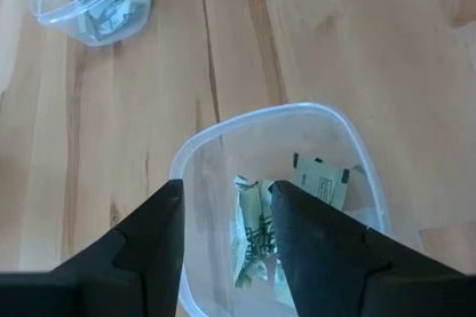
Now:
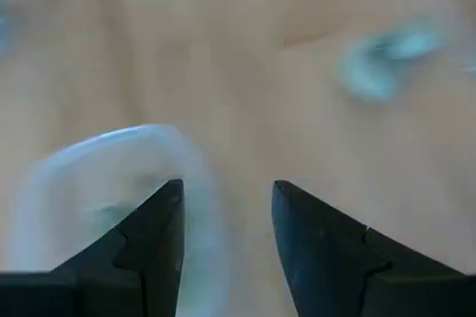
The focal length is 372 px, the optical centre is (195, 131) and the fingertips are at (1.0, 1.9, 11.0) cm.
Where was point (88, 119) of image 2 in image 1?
[233, 93]
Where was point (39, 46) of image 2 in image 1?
[179, 23]
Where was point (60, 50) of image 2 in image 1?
[200, 27]
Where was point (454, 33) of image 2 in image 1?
out of view
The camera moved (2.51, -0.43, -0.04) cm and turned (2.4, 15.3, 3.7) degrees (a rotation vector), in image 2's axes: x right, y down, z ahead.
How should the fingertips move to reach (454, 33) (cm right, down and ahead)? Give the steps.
In image 1: out of view, so can't triangulate
Depth ≈ 18.8 cm
Right of the camera ≈ 13.3 cm
Down from the camera ≈ -5.0 cm
Offset = (right, down, depth) − fingertips = (13.3, -5.0, 18.8) − (1.0, 1.9, 11.0) = (12.3, -6.9, 7.8) cm
Would the fingertips close on that exact spot? no
